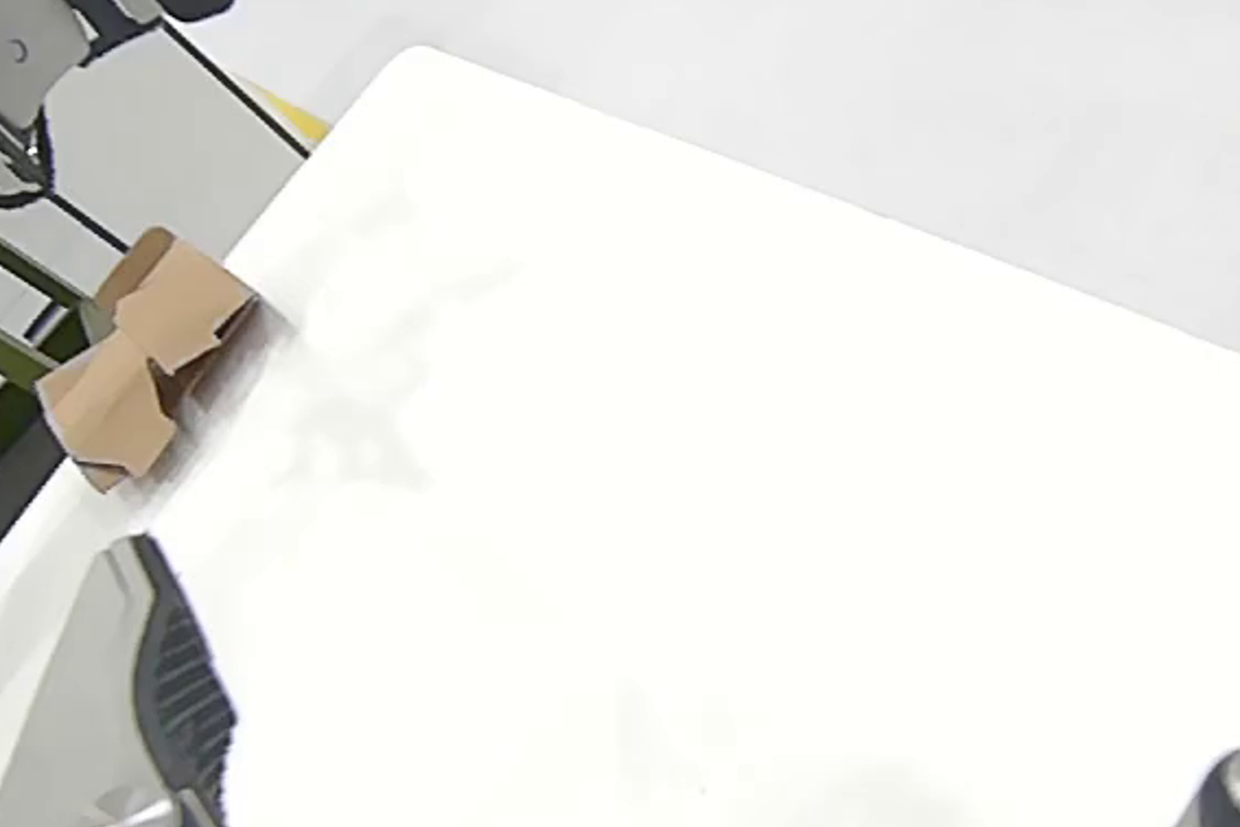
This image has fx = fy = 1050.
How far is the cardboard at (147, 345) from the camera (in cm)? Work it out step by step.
Actual size ≈ 14.9 cm
Edge pixels: (75, 461), (204, 255)
Apparent size = √((204 - 75)² + (461 - 255)²) = 243 px
Distance from the camera = focal length · actual size / apparent size = 1050 · 14.9 / 243 = 64.4 cm
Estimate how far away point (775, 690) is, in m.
0.347
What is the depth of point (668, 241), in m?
0.481
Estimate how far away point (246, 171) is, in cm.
168.2
